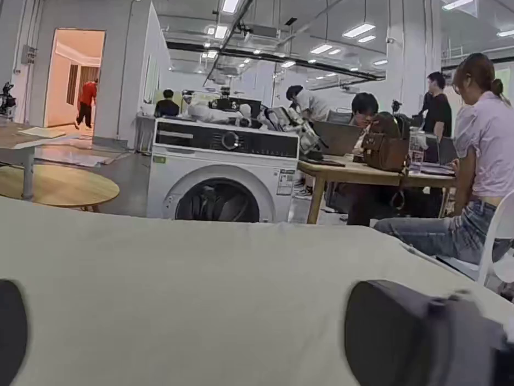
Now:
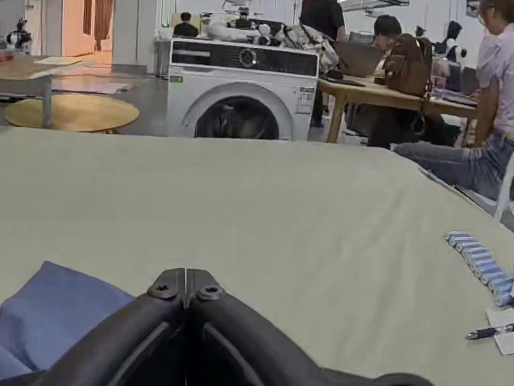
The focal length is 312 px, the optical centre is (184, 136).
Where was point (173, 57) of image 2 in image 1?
[157, 137]
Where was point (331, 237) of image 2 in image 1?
[315, 320]
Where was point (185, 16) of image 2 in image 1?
[167, 93]
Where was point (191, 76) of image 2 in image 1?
[173, 157]
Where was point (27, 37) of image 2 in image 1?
[11, 102]
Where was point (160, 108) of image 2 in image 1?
[140, 185]
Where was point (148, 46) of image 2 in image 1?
[130, 121]
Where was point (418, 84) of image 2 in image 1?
[396, 161]
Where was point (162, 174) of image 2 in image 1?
[144, 258]
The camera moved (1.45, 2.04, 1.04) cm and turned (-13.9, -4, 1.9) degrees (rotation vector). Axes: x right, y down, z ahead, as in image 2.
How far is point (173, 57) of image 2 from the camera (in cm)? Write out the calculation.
Match in image 1: (157, 137)
Lens distortion: small
Corrected for the turn = (157, 137) rotated by (13.9, 4, -1.9) degrees = (177, 61)
Parallax in x = 177 - 173 = 4 px, too small to triangulate
Estimated depth ≈ 117.0 cm
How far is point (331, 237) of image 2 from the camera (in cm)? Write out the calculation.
Match in image 1: (315, 320)
Lens distortion: too large to triangulate
Estimated depth ≈ 46.1 cm
